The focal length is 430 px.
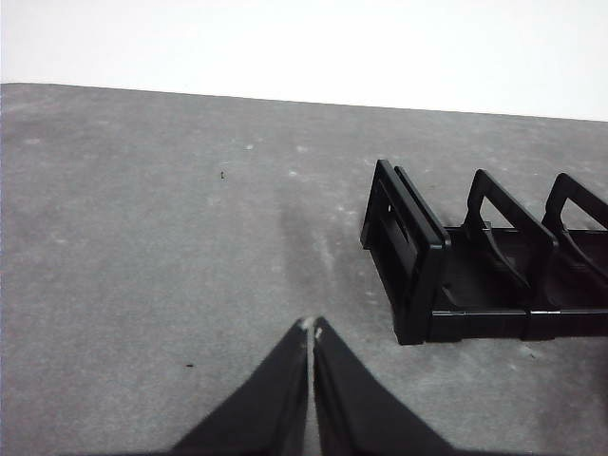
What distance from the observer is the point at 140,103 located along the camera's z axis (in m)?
0.627

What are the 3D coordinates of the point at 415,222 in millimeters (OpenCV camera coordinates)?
(63, -4, 262)

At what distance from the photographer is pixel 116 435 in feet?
0.699

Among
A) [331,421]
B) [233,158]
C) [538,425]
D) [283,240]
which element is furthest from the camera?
[233,158]

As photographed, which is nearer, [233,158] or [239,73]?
[233,158]

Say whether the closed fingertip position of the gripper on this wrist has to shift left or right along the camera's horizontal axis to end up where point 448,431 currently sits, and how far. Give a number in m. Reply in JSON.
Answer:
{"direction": "right", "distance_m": 0.073}

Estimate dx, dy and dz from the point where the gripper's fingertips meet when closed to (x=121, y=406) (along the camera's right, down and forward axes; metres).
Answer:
(-0.100, 0.063, 0.104)

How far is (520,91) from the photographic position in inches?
28.84

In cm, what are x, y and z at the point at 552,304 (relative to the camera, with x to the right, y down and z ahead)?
(16.3, 5.1, 29.4)

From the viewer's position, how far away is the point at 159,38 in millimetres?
636

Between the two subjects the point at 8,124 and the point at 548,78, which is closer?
the point at 8,124

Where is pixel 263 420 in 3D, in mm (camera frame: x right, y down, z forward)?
(-8, 33, 75)

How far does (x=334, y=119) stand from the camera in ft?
2.148

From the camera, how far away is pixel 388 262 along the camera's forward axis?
12.92 inches

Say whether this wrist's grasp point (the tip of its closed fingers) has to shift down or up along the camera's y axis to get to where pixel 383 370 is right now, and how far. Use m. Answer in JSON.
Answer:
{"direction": "down", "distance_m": 0.057}

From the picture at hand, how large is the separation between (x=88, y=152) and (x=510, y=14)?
2.060 feet

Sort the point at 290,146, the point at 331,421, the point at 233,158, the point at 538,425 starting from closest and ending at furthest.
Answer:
1. the point at 331,421
2. the point at 538,425
3. the point at 233,158
4. the point at 290,146

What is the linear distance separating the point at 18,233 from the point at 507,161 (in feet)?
1.816

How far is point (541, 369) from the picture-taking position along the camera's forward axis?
0.277 meters

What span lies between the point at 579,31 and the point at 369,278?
62.3 centimetres

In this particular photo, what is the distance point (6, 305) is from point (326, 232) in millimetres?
241

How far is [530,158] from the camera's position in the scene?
59.6cm

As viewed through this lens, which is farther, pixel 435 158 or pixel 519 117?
pixel 519 117

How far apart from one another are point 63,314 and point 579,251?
1.261ft

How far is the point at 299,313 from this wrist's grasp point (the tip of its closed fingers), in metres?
0.176

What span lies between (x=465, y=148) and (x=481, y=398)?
42.4 centimetres

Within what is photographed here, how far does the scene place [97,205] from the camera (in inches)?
15.21
